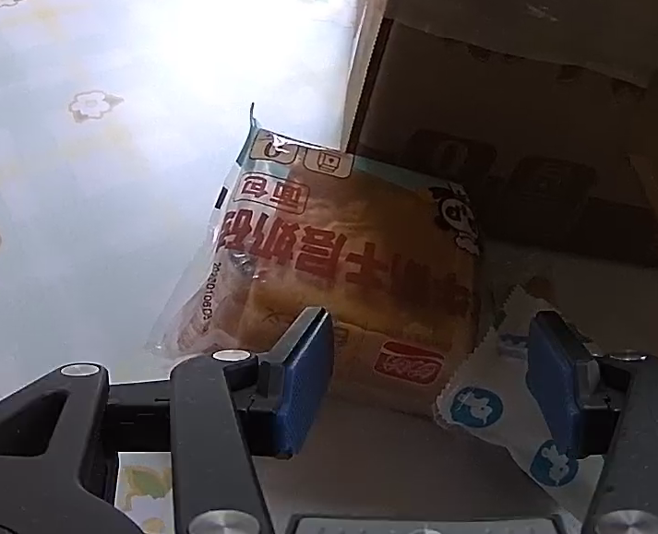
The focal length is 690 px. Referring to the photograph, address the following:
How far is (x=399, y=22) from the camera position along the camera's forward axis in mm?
220

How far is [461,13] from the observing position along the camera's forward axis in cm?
21.4

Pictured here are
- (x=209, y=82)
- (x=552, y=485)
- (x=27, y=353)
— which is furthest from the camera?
(x=209, y=82)

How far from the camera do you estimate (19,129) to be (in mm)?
286

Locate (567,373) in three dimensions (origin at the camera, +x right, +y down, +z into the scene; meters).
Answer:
(0.038, 0.018, 0.108)

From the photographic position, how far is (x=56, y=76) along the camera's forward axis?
31.2 cm

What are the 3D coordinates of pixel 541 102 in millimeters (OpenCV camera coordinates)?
(77, -59, 237)

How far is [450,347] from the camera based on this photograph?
21.4 cm

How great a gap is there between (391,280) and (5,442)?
0.500 ft

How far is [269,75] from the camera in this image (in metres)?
0.347

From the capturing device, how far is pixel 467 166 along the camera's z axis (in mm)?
266

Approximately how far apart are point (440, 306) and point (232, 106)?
16.1cm

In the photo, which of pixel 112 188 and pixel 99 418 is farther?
pixel 112 188

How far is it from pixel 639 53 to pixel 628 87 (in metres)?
0.015

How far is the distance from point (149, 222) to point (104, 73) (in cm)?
10.0

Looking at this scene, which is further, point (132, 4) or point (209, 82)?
point (132, 4)

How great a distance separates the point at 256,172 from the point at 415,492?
12.1 cm

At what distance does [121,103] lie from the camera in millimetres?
311

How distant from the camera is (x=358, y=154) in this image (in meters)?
0.270

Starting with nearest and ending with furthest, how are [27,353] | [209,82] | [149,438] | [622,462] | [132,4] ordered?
[622,462] < [149,438] < [27,353] < [209,82] < [132,4]

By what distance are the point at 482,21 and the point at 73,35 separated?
226 mm

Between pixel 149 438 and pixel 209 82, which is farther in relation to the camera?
pixel 209 82

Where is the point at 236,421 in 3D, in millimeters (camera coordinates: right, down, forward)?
(-12, 20, 88)
